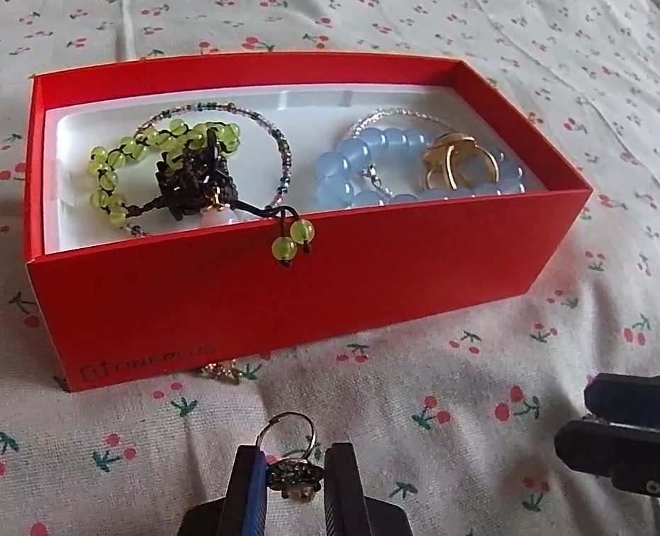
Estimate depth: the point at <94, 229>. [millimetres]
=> The camera is 137 millimetres from the point at <94, 229>.
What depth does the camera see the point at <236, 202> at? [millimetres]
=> Looks like 145 millimetres.
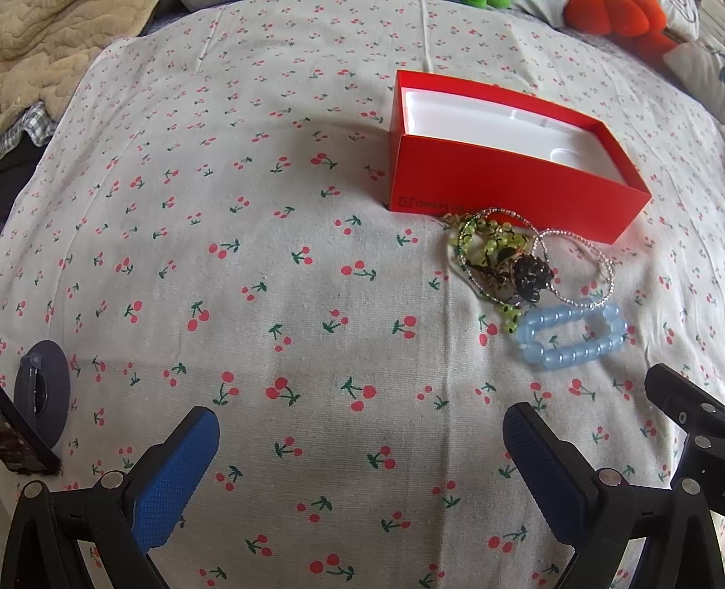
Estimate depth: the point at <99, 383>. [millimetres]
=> The camera is 150 millimetres from the point at <99, 383>.
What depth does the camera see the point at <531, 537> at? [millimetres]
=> Looks like 111 millimetres.
